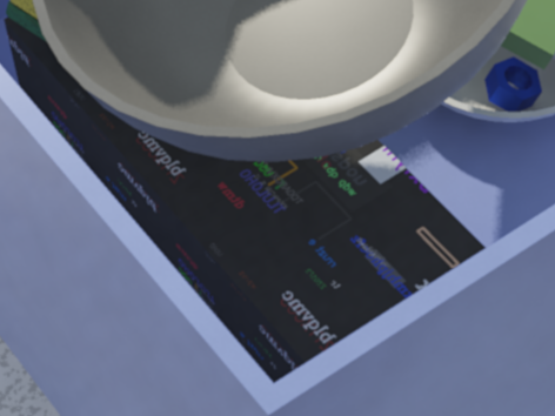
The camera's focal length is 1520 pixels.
How far is the nut near <519, 79> located from point <308, 201> (centimeters)? Just the number. Answer: 15
Work out how far point <176, 45> is from point <546, 75>. In centimeters, please. Just the number. Answer: 21
I want to know how far point <176, 45> is from the camera. In centimeters, please. Just the number. Answer: 48
Find the depth of the nut near <519, 79>. In centimeters, please. Just the number. Answer: 62
When you look at this picture and think about how far things are from the camera, which would you say is nearer, point <160, 7> or point <149, 126>? Answer: point <149, 126>
whats closer to the camera point <546, 75> or point <348, 317> Answer: point <348, 317>
Check whether the distance from the camera to point <308, 201> is below 100 centimetres. Answer yes or no. Answer: Yes
